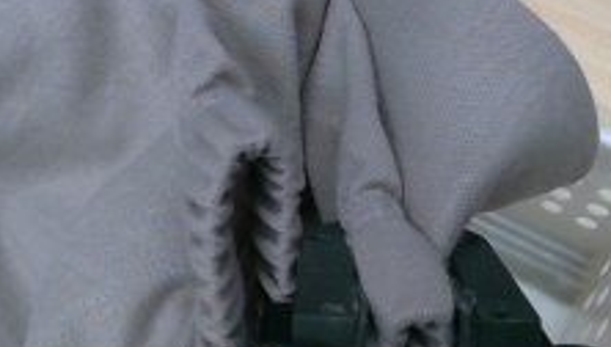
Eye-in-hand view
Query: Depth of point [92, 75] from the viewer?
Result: 16 cm
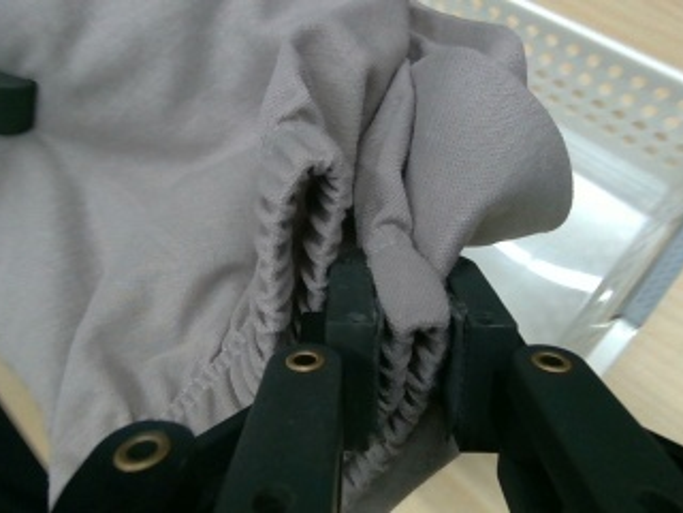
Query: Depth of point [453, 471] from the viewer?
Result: 29 cm
